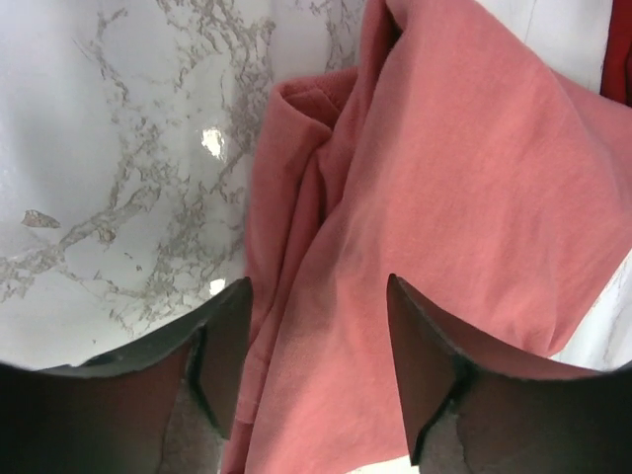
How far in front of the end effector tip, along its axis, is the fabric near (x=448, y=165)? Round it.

Approximately 2 inches.

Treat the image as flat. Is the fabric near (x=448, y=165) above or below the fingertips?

Above.

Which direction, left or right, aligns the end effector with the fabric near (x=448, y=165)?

Right.

